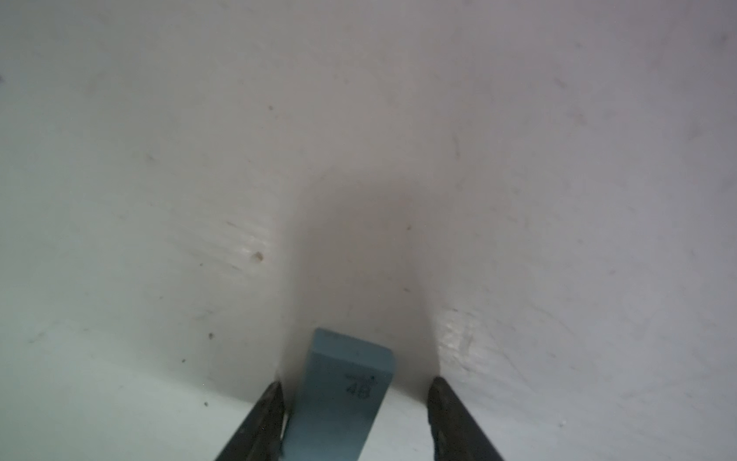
<question>Which one is deeper in the image, the surface at (x=532, y=372) or the surface at (x=631, y=5)?</question>
<answer>Looking at the surface at (x=631, y=5) and the surface at (x=532, y=372), the one further back is the surface at (x=532, y=372).</answer>
<question>How much distance separates the camera from the surface at (x=343, y=287)?</question>
<answer>From the look of it, the surface at (x=343, y=287) is 7.5 cm from the camera.</answer>
<question>What's the range from the camera to the surface at (x=365, y=259)?</question>
<answer>The surface at (x=365, y=259) appears at a camera distance of 7.3 cm.</answer>
<question>How far away from the viewer does the surface at (x=172, y=293) sit?</question>
<answer>Measured from the camera, the surface at (x=172, y=293) is 7.5 cm away.</answer>
